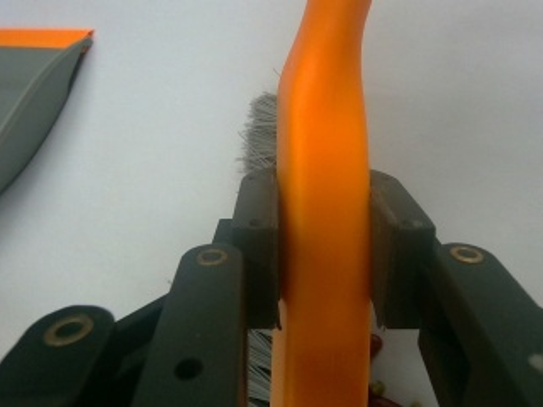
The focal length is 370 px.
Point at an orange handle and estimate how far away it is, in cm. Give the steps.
Location: (321, 348)
Edge pixels: (280, 203), (367, 203)
Apparent size = 367 - 280 = 87 px
Physical size ~ 2.0 cm
Depth = focal length * physical size / apparent size = 370 * 2.0 / 87 = 8.5 cm
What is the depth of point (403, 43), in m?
0.14
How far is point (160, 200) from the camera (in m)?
0.17
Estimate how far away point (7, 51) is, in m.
0.22
